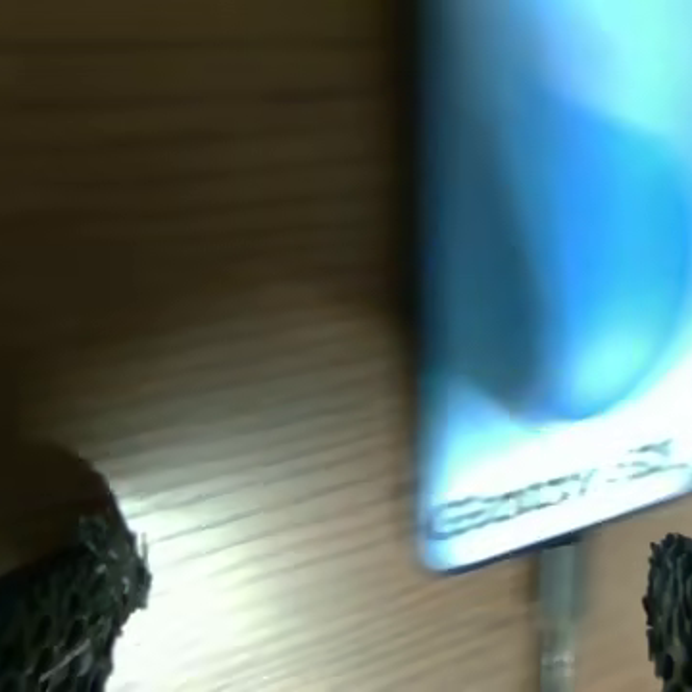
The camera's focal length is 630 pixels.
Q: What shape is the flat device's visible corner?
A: Its visible corner is rounded.
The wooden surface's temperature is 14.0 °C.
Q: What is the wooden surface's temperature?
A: 14.0 °C
Q: How far must I push the gripper forward so the fingertips line up with the phone at (589, 270)? Give it in inches. Number only.
A: 1.4
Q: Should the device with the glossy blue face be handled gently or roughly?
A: Gently
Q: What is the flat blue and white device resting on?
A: It appears to be on a wood-grain surface.
Q: Could you tell me the side and height adjustment to line the gripper up with the phone at (589, 270)? Give it in inches. Number only. Positive means right and down.
A: 1.4, -1.4
